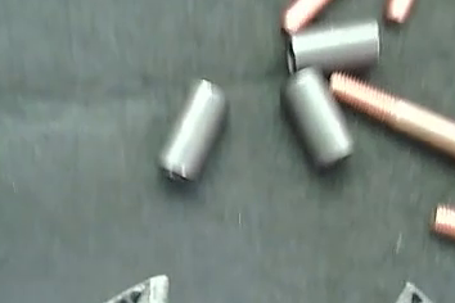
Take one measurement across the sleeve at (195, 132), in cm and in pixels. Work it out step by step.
Real size ≈ 1.7 cm
Endpoints: (173, 122), (215, 142)
Apparent size = √((215 - 173)² + (142 - 122)²) = 47 px
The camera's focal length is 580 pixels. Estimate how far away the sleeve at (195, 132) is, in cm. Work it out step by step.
Distance = focal length · real size / apparent size = 580 · 1.7 / 47 = 21.0 cm
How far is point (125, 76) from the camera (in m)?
0.23
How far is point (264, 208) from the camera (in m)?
0.22
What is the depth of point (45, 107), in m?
0.23
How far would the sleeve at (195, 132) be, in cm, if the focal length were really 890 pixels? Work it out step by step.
Distance = focal length · real size / apparent size = 890 · 1.7 / 47 = 32.2 cm
